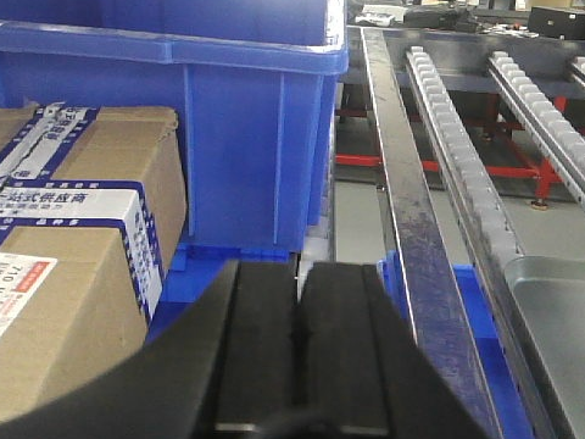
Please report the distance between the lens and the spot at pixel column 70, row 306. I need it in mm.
~269 millimetres
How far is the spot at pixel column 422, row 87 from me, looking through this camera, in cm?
~90.0 centimetres
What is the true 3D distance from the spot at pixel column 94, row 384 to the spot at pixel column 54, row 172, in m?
~0.312 metres
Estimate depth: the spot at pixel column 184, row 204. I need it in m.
~0.447 metres
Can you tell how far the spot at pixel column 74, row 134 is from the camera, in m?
~0.398 metres
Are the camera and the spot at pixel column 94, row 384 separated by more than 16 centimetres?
No
